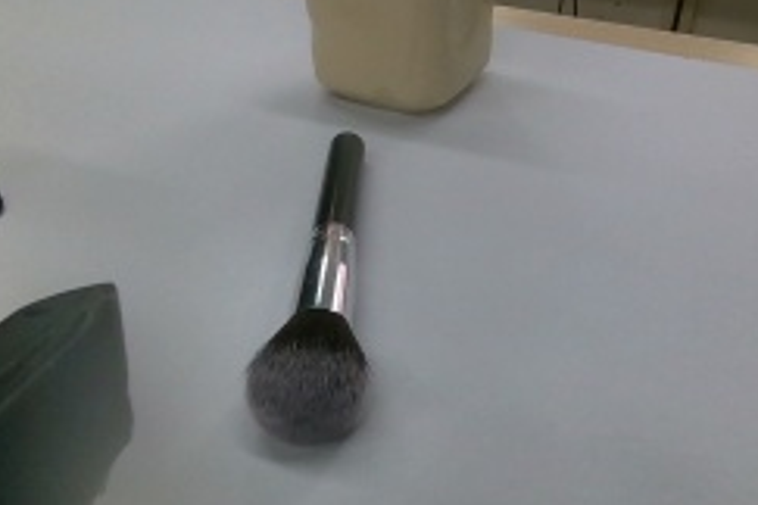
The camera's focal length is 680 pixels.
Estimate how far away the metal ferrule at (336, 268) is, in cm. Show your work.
Physical size ~ 1.7 cm
Edges: (306, 263), (355, 272)
Apparent size = sqrt((355 - 306)**2 + (272 - 263)**2) = 50 px
Distance = focal length * physical size / apparent size = 680 * 1.7 / 50 = 23.1 cm
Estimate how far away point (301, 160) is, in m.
0.318
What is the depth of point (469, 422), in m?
0.197
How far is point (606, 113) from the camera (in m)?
0.349
